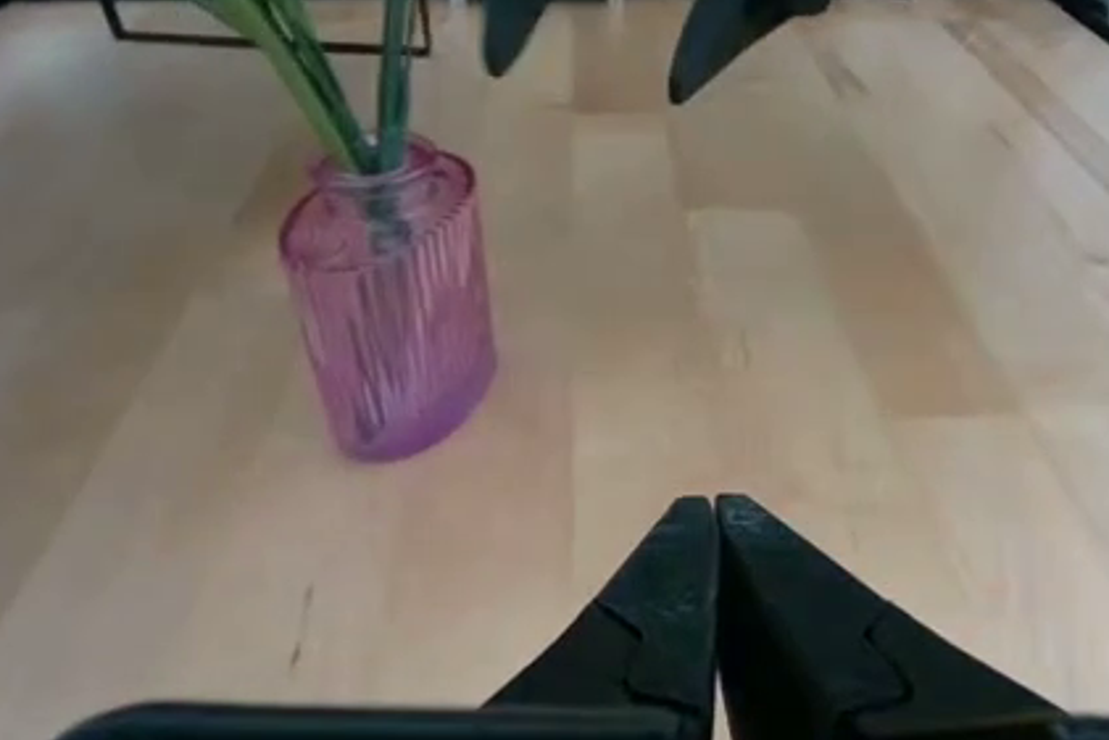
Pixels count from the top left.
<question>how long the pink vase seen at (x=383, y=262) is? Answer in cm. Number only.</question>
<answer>7.8</answer>
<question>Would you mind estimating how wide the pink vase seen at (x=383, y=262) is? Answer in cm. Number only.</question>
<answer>5.4</answer>
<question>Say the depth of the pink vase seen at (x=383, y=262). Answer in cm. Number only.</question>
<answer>22.4</answer>
